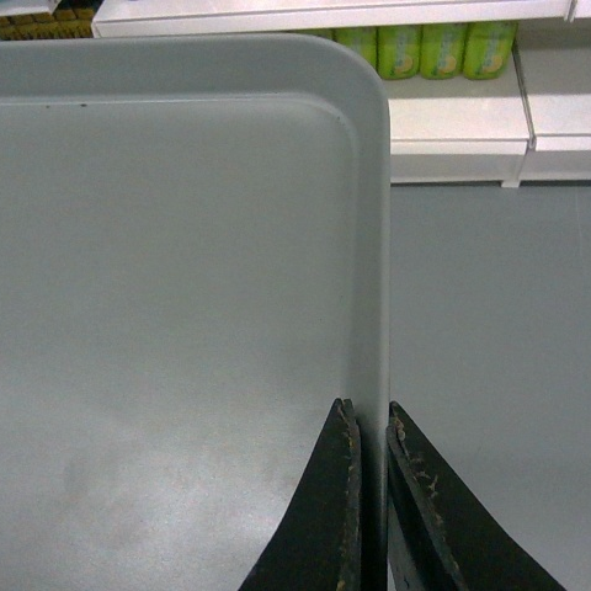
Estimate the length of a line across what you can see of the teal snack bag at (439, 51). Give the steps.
Physical size ≈ 9.2 cm
Opposite edges: (421, 51), (463, 51)
Size in the image = 463 - 421 = 42 px
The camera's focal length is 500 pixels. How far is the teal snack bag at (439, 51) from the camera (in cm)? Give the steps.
Distance from the camera = focal length * physical size / size in the image = 500 * 9.2 / 42 = 109.5 cm
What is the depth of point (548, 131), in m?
1.031
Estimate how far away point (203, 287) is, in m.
0.121
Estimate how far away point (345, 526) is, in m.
0.066
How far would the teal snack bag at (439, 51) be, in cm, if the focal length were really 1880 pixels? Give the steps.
Distance from the camera = focal length * physical size / size in the image = 1880 * 9.2 / 42 = 411.8 cm
